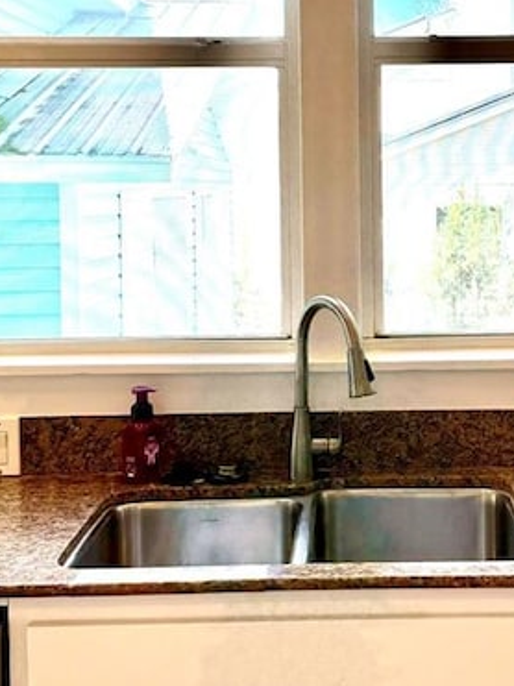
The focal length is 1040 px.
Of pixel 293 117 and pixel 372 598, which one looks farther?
pixel 293 117

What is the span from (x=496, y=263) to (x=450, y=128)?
0.30m

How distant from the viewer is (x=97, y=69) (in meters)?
2.13

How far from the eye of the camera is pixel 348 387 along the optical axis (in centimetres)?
208

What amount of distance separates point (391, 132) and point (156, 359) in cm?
66

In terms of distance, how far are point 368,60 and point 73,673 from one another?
1247 millimetres

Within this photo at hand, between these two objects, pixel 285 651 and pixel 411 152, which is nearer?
pixel 285 651

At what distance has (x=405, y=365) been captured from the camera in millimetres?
2059

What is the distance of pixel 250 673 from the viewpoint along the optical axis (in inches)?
63.2

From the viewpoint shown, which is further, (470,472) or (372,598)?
(470,472)

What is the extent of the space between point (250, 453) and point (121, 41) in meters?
0.87

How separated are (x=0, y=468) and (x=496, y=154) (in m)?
1.18

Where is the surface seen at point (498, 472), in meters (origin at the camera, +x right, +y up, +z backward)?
(0.47, -0.25, -2.05)

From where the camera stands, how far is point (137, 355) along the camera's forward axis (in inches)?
85.9

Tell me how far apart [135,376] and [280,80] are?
67cm

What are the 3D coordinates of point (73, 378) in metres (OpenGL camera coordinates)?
(-0.36, -0.06, -2.14)

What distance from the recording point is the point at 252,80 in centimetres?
211

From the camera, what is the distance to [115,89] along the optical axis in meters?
2.15

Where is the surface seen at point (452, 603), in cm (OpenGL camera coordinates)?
(29, -38, -157)

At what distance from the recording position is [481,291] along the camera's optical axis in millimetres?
2129

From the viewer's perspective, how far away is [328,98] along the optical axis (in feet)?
6.60
